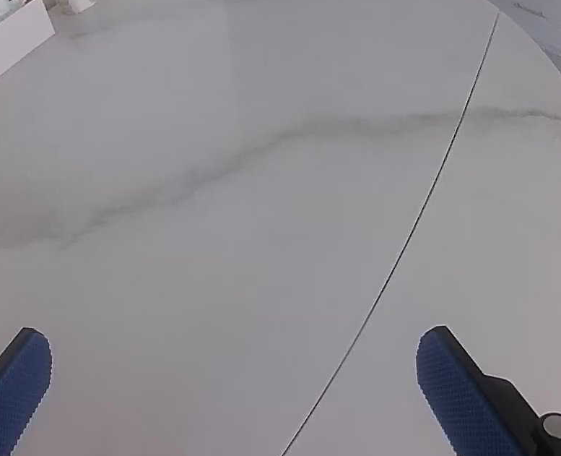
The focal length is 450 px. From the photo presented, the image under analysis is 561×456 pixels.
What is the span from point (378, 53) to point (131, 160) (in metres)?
0.38

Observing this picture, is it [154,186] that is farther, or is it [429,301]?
[154,186]

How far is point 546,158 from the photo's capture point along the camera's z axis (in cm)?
49.4

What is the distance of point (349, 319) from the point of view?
395 mm

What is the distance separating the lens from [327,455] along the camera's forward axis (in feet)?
1.08

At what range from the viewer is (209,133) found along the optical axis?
52.4 centimetres

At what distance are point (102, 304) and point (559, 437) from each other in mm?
406

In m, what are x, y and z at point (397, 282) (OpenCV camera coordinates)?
(0.112, 0.052, 0.413)

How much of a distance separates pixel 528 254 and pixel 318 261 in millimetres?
230

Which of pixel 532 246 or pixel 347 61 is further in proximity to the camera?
pixel 347 61

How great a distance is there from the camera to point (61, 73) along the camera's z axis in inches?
24.01

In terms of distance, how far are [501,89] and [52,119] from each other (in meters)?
0.64

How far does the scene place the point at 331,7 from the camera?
2.237 feet

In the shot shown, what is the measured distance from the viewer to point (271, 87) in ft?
1.86

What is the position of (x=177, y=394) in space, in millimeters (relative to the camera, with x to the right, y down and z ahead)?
(-86, 145, 358)

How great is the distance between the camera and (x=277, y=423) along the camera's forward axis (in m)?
0.34

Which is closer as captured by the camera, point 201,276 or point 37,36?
point 201,276

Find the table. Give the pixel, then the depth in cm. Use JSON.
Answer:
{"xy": [271, 136], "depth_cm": 51.7}
